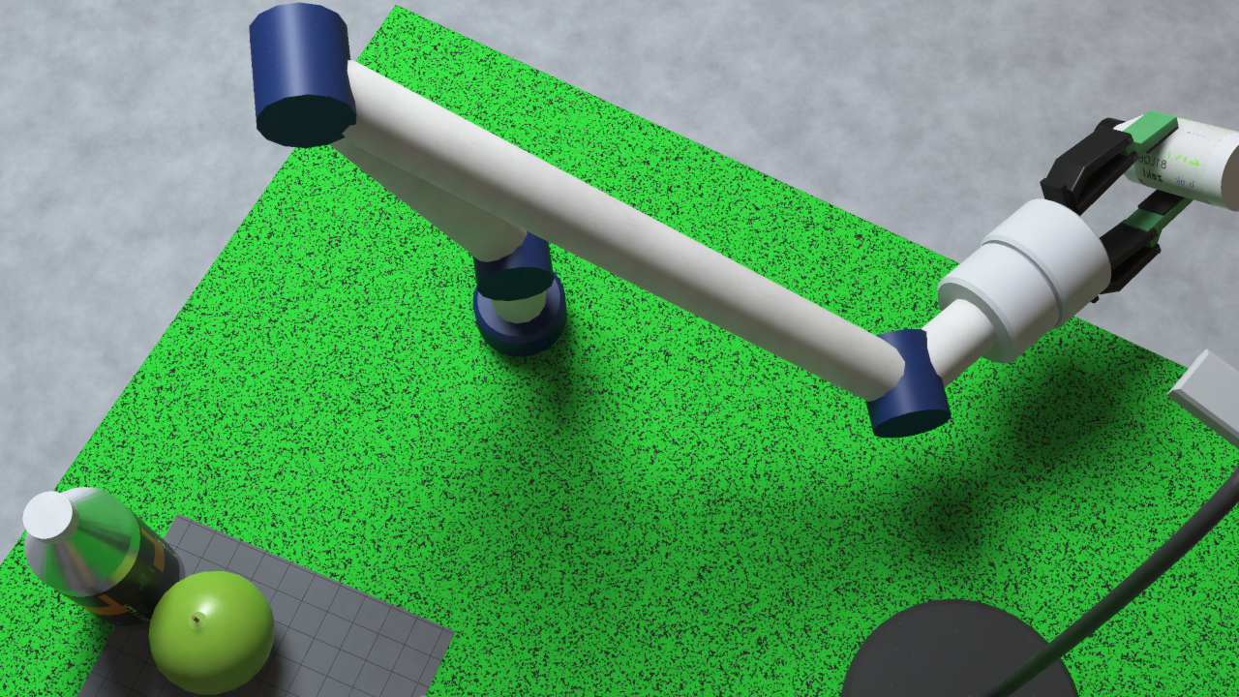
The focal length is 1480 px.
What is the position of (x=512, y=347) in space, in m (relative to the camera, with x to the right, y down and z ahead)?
(-0.081, -0.001, 1.117)

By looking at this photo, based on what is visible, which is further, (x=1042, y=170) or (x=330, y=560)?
(x=1042, y=170)

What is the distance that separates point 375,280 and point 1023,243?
19.45 inches

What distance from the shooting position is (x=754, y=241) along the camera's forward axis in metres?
1.175

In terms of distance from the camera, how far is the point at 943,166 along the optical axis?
214.8 cm

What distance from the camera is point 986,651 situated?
1.034m

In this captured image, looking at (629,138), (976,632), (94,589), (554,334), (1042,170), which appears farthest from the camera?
(1042,170)

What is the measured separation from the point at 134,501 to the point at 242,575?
10.3cm

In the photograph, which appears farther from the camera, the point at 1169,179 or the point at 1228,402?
the point at 1169,179

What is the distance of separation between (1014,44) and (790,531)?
4.495 ft

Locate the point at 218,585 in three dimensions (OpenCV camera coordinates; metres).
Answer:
(-0.272, 0.160, 1.001)

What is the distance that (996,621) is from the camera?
3.417ft

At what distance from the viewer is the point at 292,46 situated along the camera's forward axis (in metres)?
0.784

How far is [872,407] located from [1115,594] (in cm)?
28.7

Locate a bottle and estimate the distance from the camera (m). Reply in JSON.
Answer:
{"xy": [1190, 163], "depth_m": 1.029}

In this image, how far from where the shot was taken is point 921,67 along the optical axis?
221.3cm

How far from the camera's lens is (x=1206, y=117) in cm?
217.7

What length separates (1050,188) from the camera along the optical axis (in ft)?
3.335
